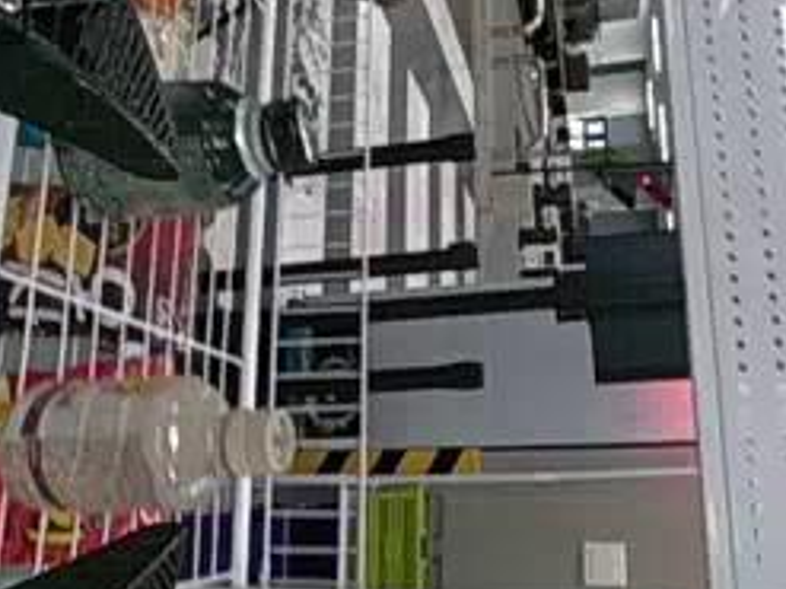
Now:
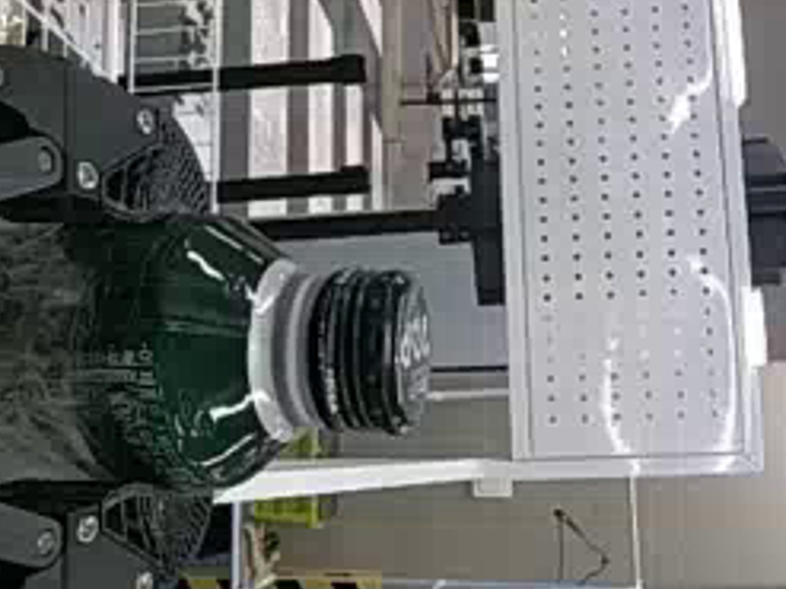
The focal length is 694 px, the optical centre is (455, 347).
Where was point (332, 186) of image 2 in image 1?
[436, 264]
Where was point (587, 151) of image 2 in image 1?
[785, 243]
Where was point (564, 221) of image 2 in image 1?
[762, 323]
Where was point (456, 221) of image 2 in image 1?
[573, 299]
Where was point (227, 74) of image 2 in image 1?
[335, 157]
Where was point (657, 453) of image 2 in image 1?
out of view
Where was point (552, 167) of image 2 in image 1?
[744, 261]
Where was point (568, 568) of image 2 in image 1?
out of view
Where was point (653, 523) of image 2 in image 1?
out of view
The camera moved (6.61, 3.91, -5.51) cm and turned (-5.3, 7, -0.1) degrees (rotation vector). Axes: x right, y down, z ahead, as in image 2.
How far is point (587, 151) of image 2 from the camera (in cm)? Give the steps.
Match in image 1: (785, 243)
Lens distortion: small
With the camera's turn undone = (785, 243) rotated by (5.3, -7, 0.1) degrees = (691, 183)
Shift in x = 691 - 587 = 104 px
Pixels from centre = 691 - 455 = 236 px
Depth = (focal length * move right - pixels from centre * move ahead) / shift = (694 * 6.61 - 236 * (-5.51)) / 104 = (4587.34 - (-1300.36)) / 104 = 5887.7 / 104 = 56.6 cm
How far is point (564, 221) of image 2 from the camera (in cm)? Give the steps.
Match in image 1: (762, 323)
Lens distortion: small
With the camera's turn undone = (762, 323) rotated by (5.3, -7, 0.1) degrees = (667, 261)
Shift in x = 667 - 564 = 103 px
Pixels from centre = 667 - 455 = 212 px
Depth = (focal length * move right - pixels from centre * move ahead) / shift = (694 * 6.61 - 212 * (-5.51)) / 103 = (4587.34 - (-1168.12)) / 103 = 5755.46 / 103 = 55.9 cm
